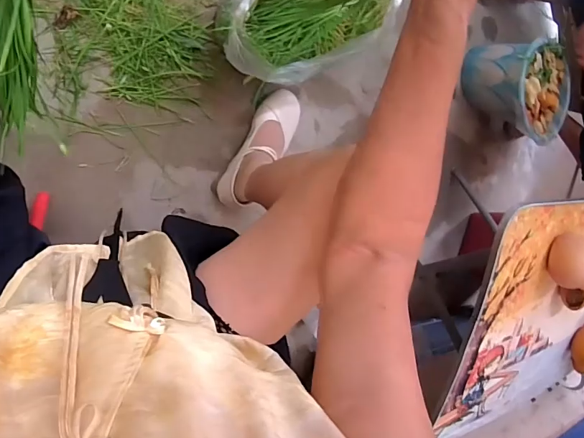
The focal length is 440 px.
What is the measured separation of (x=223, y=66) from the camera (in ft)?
2.595

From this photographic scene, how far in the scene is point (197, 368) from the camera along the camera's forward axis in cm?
28.0

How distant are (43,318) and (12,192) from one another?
276 mm

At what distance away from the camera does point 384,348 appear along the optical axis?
291mm

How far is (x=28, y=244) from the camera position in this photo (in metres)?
0.440

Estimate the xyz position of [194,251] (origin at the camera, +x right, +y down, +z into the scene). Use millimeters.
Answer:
(-130, 43, 580)

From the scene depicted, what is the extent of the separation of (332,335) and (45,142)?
66.4cm

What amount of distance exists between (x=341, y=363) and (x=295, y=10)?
0.621 metres

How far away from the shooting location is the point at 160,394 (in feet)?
0.791

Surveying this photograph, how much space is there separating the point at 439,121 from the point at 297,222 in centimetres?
18.3

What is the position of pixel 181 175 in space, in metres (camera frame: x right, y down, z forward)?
(-0.213, -0.086, 0.837)

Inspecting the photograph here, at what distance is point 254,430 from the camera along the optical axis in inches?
9.55

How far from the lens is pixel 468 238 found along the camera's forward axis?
1.273 metres

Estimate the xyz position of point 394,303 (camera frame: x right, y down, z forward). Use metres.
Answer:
(0.080, 0.062, 0.326)

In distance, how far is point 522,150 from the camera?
47.17 inches

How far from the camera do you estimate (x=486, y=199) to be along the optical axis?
1193 millimetres
